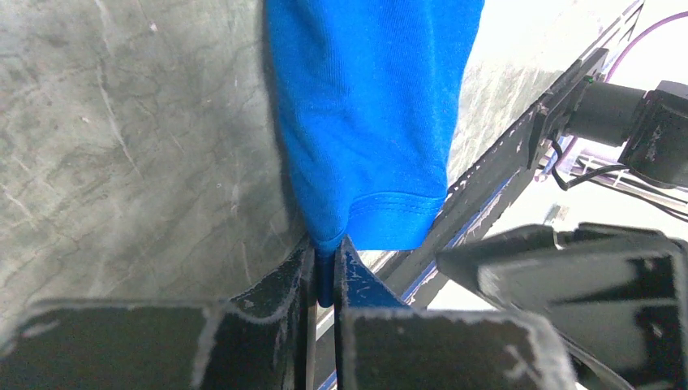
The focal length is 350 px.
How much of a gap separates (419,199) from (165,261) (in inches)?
4.00

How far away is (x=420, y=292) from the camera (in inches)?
11.22

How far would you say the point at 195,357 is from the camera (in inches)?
1.22

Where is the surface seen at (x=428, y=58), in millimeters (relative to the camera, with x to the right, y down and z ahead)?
(29, -47, 119)

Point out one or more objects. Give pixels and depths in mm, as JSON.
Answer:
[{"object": "blue underwear", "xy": [365, 122], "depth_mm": 120}]

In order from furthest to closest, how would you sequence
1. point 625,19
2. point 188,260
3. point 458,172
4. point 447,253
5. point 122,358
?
point 625,19 → point 458,172 → point 447,253 → point 188,260 → point 122,358

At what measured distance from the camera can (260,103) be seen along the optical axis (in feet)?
0.350

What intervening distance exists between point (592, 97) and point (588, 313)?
311 mm

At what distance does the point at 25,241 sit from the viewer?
7.7 centimetres

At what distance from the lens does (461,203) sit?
281 mm

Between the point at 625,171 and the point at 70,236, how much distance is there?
816mm

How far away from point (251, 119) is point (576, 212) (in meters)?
1.013

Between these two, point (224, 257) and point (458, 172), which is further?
point (458, 172)

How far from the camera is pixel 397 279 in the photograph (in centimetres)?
24.7

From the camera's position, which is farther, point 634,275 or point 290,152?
point 634,275

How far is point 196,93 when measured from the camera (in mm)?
91

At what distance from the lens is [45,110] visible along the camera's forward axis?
2.75 inches

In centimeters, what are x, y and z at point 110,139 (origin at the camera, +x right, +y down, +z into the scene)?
(-5.4, -1.3, 8.1)
